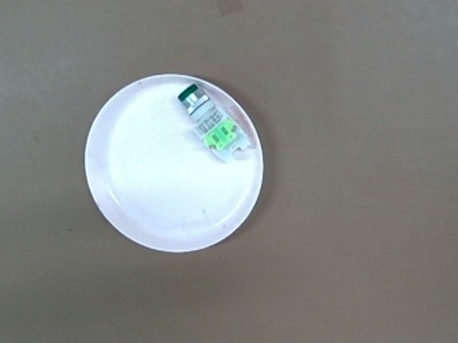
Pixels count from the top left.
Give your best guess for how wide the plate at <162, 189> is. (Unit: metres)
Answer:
Approx. 0.186 m
